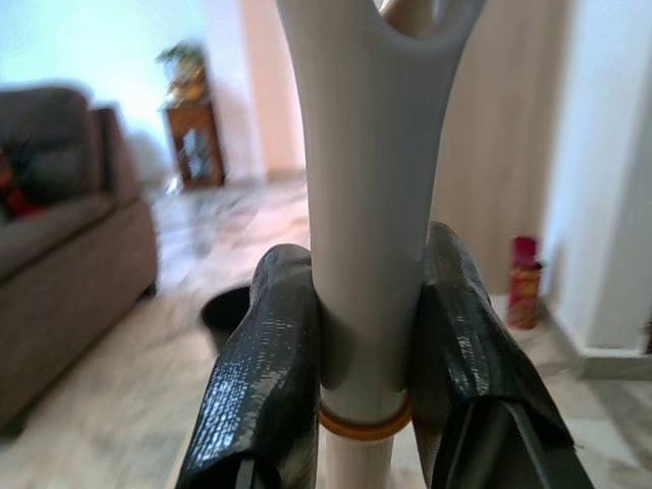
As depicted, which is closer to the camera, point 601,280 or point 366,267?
point 366,267

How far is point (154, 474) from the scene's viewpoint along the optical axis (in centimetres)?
96.5

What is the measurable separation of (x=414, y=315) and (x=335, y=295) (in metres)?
0.01

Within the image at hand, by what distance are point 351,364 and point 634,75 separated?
1062 millimetres

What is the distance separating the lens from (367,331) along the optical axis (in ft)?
0.24

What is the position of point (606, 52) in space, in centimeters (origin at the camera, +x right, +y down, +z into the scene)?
(62.5, -43.1, 93.6)

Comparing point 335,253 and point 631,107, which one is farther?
point 631,107

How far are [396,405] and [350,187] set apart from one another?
0.05 meters

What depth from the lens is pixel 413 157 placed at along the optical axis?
61 millimetres

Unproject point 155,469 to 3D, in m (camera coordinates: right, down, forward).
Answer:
(-0.413, 0.534, 0.977)

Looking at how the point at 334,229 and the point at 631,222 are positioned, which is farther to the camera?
the point at 631,222

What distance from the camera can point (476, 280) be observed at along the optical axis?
0.08 meters

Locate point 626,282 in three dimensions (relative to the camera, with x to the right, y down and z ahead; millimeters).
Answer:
(688, 92, 961)

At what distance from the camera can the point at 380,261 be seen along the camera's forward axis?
0.220 ft

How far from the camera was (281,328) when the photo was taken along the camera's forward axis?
0.205ft

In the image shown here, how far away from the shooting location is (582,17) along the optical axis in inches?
40.70

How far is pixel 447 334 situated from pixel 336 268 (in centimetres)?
2.0

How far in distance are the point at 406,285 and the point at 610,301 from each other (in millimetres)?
1136

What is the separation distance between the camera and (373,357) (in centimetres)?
7.7

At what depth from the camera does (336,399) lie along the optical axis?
86 millimetres

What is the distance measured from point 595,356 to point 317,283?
1222 mm
